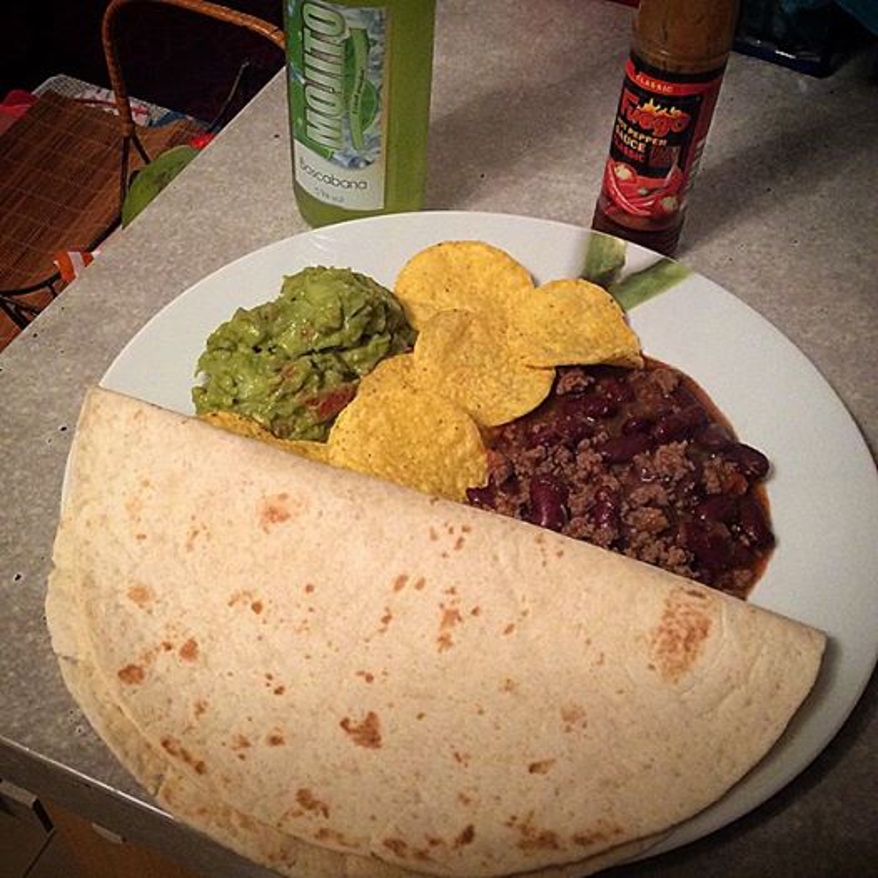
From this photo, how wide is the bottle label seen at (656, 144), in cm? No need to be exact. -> Approximately 3cm.
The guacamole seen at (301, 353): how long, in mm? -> Approximately 78mm.
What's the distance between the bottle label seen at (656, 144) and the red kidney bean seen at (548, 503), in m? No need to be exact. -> Approximately 0.14m.
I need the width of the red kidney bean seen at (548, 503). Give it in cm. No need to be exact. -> Approximately 1cm.
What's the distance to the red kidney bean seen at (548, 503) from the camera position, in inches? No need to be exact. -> Approximately 20in.
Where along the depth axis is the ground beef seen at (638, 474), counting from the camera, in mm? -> Approximately 532mm.
